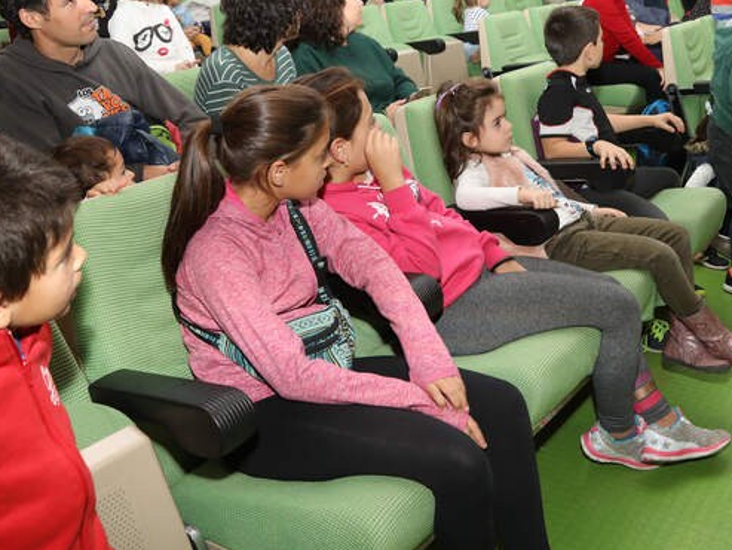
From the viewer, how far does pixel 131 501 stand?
55.8 inches

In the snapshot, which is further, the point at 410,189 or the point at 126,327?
the point at 410,189

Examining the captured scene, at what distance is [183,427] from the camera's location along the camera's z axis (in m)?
1.53

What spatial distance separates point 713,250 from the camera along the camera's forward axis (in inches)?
146

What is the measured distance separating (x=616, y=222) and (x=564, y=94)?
60 cm

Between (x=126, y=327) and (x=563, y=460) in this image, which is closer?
(x=126, y=327)

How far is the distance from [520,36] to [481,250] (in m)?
3.43

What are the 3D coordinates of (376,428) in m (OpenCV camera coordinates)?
(0.02, 0.28, 1.63)

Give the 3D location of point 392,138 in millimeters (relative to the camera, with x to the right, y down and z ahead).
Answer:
(65, -328, 2140)

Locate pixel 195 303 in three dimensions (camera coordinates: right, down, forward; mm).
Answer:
(-330, 55, 1750)

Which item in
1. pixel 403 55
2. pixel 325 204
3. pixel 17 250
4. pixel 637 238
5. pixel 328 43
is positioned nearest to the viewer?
pixel 17 250

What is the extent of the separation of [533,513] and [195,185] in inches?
36.4

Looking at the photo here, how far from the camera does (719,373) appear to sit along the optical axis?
2831mm

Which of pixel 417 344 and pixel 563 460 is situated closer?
pixel 417 344

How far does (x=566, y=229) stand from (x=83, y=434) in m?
1.56

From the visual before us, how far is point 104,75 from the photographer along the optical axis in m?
2.61

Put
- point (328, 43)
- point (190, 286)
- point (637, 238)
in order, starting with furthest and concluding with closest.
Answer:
point (328, 43)
point (637, 238)
point (190, 286)

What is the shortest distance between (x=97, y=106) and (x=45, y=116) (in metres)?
0.14

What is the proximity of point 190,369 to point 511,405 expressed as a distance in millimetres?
659

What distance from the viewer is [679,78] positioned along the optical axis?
4.17 metres

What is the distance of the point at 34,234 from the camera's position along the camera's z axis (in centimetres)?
114

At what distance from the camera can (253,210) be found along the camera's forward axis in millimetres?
1788

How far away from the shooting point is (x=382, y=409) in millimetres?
1697
